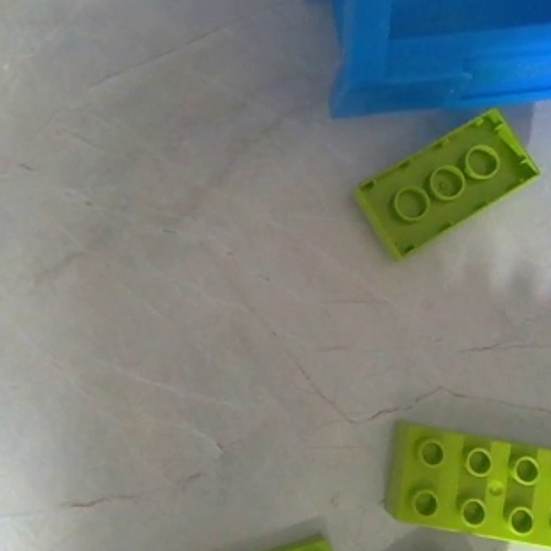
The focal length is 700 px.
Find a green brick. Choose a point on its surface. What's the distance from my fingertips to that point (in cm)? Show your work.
Where the fingertips would meet: at (272, 477), depth ≈ 9.3 cm
Green brick: at (459, 176), depth ≈ 25.9 cm
Ahead = object depth - fingertip depth = 25.9 - 9.3 = 16.6 cm
Right of the fingertips ≈ 7.1 cm
Down from the fingertips ≈ -5.0 cm
Distance = sqrt(ahead^2 + right^2 + down^2) = sqrt(16.6^2 + 7.1^2 + (-5.0)^2) = 18.7 cm
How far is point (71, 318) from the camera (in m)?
0.253
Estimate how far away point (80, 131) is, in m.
0.267
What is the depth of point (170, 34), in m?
0.277
